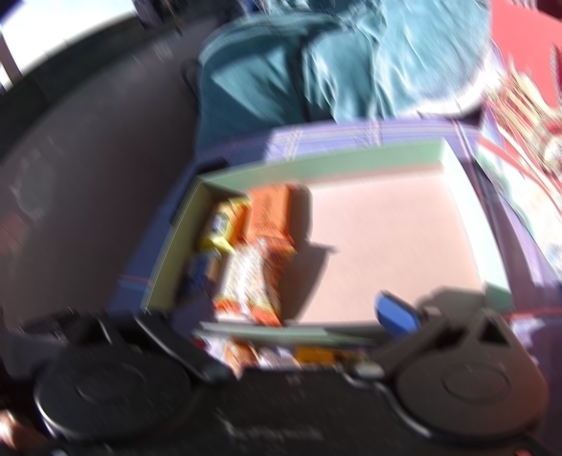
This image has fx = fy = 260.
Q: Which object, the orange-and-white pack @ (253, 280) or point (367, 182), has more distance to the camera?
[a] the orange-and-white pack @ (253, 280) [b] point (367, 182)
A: b
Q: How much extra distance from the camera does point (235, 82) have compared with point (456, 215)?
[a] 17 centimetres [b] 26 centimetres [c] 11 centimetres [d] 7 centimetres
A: b
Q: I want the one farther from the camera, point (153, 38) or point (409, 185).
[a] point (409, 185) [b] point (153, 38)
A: b
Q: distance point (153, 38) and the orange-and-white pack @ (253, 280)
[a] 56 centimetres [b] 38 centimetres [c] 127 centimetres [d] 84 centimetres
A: c
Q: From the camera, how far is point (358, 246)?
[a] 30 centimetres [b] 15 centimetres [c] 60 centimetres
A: a
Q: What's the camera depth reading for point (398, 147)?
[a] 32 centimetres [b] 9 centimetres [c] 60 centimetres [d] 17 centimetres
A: a
